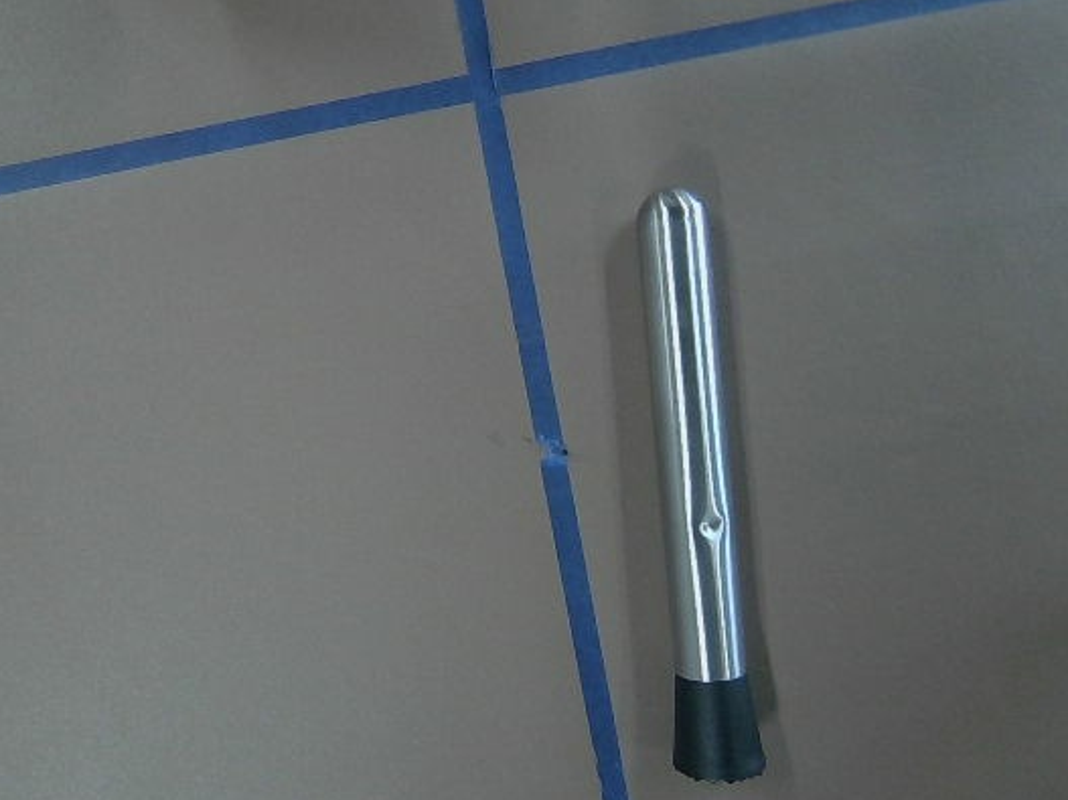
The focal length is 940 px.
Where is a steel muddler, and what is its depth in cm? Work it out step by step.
Location: (704, 483)
Edge pixels: (663, 191), (721, 779)
Size in the image = √((721 - 663)² + (779 - 191)²) = 591 px
Physical size ≈ 21.1 cm
Distance from the camera = focal length × physical size / size in the image = 940 × 21.1 / 591 = 33.6 cm
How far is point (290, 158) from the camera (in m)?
0.344
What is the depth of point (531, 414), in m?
0.349
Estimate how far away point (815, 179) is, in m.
0.342
